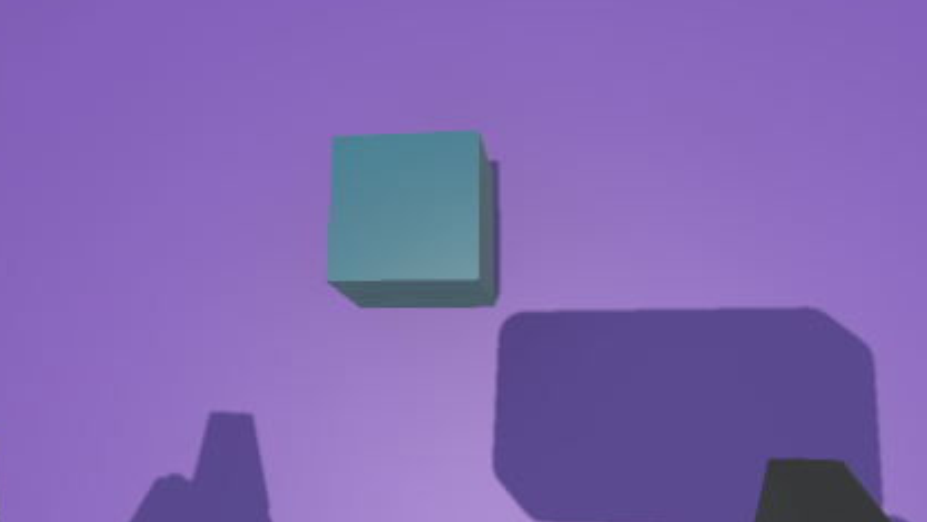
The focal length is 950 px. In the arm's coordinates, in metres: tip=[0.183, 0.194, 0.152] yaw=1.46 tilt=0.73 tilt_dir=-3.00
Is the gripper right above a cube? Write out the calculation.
Cube: pixel (411, 221)
Going straight down, the gripper lands at: (455, 504)
Offset right in the picture ≈ -0.005 m
Offset up in the picture ≈ 0.052 m
Picture right, in the arm's axes = (cos(yaw), sin(yaw)) = (cos(1.46), sin(1.46)) = (0.111, 0.994)
Picture up, in the arm's axes = (-sin(yaw), cos(yaw)) = (-0.994, 0.111)
Move = offset right × picture right + offset up × picture up = -0.005 × (0.111, 0.994) + 0.052 × (-0.994, 0.111) = (-0.052, 0.001) m
Target = tip + move = (0.183, 0.194) + (-0.052, 0.001) = (0.131, 0.195) m
Length of the move = √((-0.052)² + 0.001²) = 0.052 m
Lined up (within 0.02 m)? 0.052 ≥ 0.02, so no
